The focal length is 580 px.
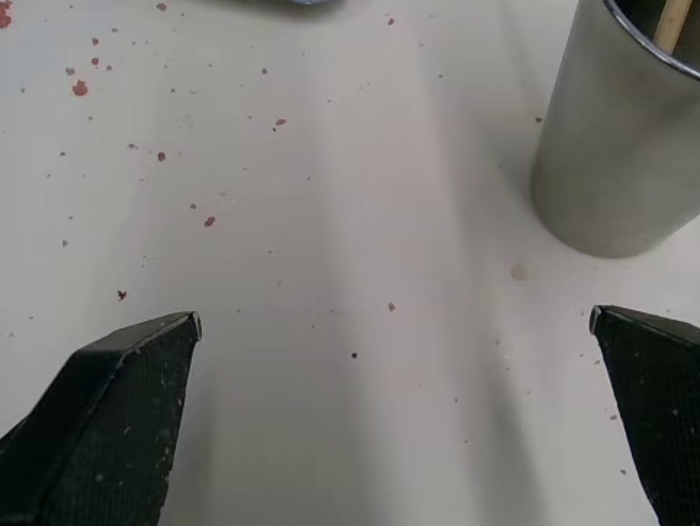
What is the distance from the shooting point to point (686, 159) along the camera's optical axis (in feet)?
0.391

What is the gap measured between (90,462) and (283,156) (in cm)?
14.7

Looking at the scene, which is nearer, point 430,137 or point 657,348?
point 657,348

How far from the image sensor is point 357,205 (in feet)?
0.625

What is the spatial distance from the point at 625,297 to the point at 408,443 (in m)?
0.079

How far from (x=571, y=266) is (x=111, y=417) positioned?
0.478 ft

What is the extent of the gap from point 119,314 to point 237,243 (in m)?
0.043

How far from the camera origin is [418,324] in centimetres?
17.4

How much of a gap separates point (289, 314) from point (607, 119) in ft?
0.342

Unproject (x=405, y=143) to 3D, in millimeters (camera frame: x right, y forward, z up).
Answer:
(19, 198, 41)

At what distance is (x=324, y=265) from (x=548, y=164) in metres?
0.074

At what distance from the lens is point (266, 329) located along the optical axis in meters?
0.177

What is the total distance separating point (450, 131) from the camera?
0.198 metres

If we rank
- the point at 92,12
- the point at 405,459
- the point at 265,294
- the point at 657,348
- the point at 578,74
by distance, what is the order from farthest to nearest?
the point at 92,12 > the point at 265,294 > the point at 405,459 > the point at 578,74 > the point at 657,348

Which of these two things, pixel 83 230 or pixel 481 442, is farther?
pixel 83 230

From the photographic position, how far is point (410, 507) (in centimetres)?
15.4

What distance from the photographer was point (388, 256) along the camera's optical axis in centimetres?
18.3

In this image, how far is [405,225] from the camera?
0.186 metres

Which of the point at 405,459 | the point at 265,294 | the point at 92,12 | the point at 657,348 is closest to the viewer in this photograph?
the point at 657,348

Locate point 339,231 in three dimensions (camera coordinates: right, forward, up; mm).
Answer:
(-4, 187, 10)

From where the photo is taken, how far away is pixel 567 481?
153 mm

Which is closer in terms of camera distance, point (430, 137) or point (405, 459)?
point (405, 459)

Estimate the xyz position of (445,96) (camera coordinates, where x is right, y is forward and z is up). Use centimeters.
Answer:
(3.4, 20.3, 5.9)
